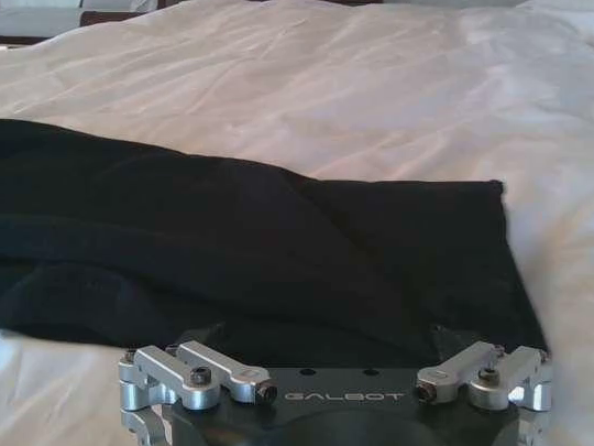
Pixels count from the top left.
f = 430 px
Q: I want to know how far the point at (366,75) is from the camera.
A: 62.5 centimeters
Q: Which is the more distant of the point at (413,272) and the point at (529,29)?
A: The point at (529,29)
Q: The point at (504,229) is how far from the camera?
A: 28.8 centimeters
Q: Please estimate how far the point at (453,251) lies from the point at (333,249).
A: 8.0 centimeters
